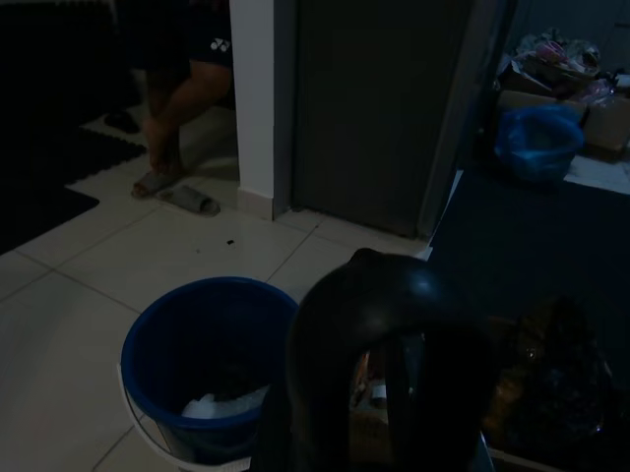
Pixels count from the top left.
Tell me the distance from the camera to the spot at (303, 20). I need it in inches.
43.3 inches
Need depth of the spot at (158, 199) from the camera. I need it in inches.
58.3 inches
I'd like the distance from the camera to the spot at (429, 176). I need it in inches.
46.6 inches
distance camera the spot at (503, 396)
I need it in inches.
28.1 inches
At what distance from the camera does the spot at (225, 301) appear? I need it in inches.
29.6 inches
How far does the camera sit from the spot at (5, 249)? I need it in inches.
47.8 inches
